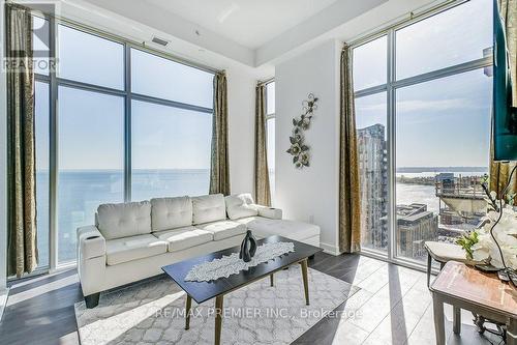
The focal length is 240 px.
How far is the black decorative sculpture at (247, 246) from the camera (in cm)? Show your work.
Edges: (251, 231), (243, 260)
Physical span: about 26.9 cm
Apparent span = sqrt((251 - 243)^2 + (260 - 231)^2) = 30 px
Distance from the camera = focal length * physical span / apparent span = 240 * 26.9 / 30 = 215.2 cm
